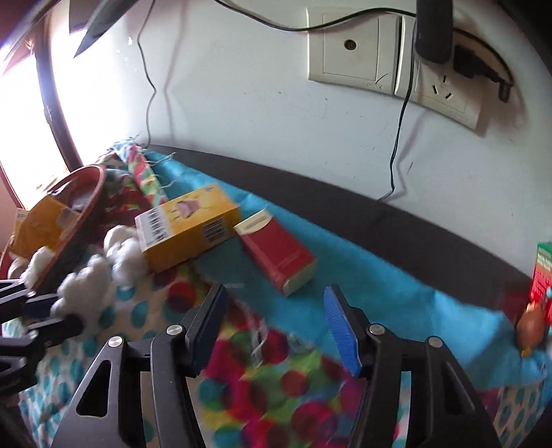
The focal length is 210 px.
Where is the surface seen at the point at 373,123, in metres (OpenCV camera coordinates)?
(0.096, -0.108, 0.171)

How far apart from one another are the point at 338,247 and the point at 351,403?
0.120 metres

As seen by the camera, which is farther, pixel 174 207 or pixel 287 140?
pixel 287 140

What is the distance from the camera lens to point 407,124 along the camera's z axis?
15.1 cm

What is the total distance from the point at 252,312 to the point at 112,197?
0.282 meters

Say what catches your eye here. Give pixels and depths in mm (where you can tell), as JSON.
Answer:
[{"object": "red box", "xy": [278, 252], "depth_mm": 143}, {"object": "green-red box", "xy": [543, 276]}, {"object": "red basket", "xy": [88, 217]}, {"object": "yellow box", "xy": [188, 227], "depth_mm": 154}]

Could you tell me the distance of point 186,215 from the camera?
0.164m

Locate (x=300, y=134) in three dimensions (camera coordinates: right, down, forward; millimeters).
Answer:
(29, -115, 224)

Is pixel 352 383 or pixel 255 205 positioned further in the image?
pixel 255 205

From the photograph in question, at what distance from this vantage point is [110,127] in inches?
18.09

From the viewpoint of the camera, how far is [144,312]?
5.47 inches

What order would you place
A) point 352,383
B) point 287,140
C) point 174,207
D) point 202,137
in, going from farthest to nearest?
point 202,137 > point 287,140 > point 174,207 > point 352,383

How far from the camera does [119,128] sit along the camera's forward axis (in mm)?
436

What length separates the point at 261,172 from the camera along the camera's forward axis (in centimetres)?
26.7

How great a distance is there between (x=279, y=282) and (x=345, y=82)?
183 millimetres

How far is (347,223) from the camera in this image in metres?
0.201

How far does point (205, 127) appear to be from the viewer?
0.289 meters

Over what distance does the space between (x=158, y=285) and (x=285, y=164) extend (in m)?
0.204
